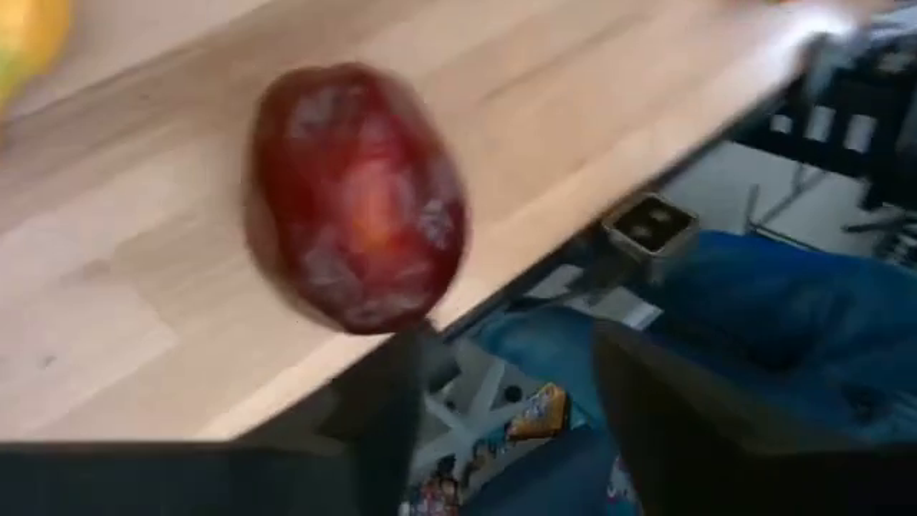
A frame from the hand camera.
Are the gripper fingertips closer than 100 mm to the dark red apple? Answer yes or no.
Yes.
